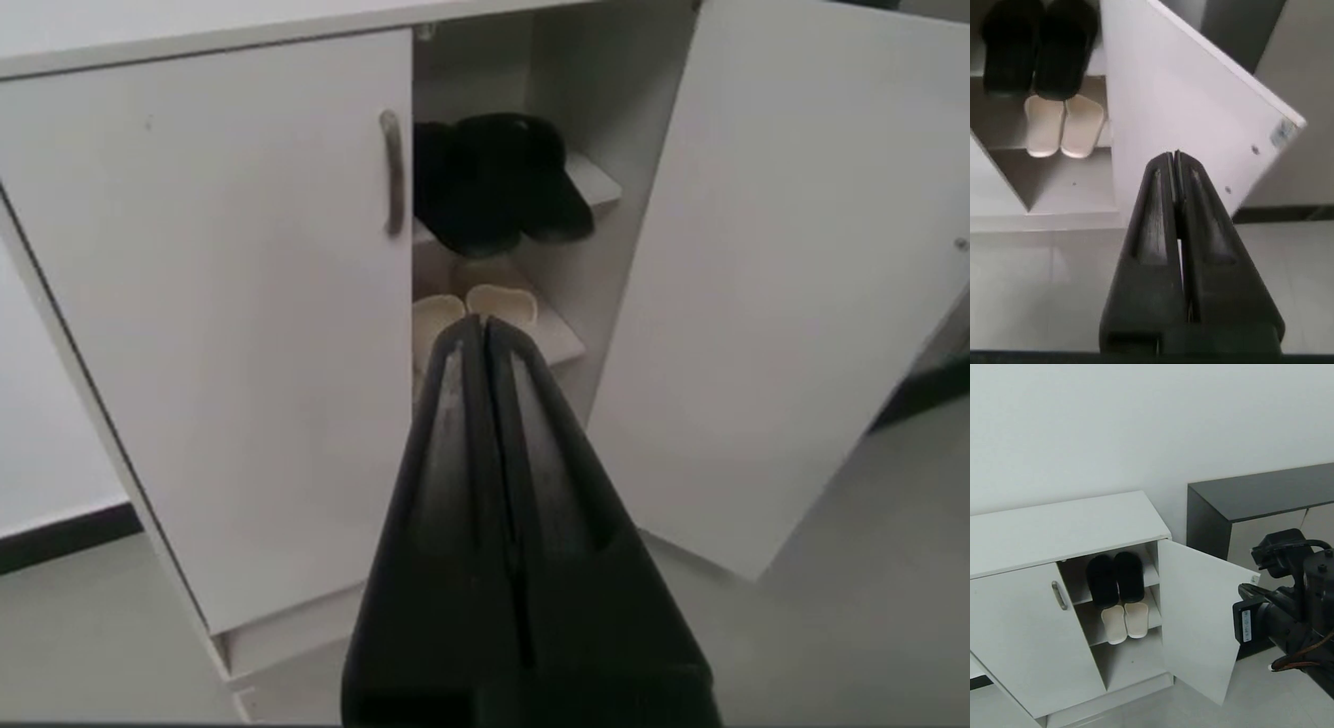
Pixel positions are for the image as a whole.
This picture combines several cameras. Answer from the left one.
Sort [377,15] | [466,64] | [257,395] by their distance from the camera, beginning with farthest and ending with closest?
[466,64]
[257,395]
[377,15]

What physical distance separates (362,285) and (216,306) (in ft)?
0.346

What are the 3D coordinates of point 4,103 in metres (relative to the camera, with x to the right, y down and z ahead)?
(-0.235, -0.128, 0.322)

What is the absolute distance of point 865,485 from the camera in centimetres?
116.0

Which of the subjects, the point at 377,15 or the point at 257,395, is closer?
the point at 377,15

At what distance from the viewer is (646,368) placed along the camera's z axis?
0.723 meters

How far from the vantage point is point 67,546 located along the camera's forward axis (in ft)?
3.022

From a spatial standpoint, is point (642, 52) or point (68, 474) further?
point (68, 474)

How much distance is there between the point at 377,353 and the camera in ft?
1.844

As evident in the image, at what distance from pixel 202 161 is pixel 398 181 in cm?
12.4

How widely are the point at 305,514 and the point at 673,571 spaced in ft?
1.888

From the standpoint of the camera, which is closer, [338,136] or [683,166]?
[338,136]

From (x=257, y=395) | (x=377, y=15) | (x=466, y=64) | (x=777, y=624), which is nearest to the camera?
(x=377, y=15)

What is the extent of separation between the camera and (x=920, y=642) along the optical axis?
993mm

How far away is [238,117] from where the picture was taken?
383mm

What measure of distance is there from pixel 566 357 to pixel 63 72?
1.894ft

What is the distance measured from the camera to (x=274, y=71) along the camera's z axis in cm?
37.6

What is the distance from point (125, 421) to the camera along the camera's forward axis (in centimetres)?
48.1

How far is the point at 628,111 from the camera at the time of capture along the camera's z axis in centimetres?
62.8

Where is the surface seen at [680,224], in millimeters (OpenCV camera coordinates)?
(164, -120, 611)

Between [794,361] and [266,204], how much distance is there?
1.544ft

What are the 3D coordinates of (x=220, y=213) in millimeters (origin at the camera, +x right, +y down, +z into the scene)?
(-163, -92, 415)

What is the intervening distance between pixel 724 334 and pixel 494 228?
239 mm
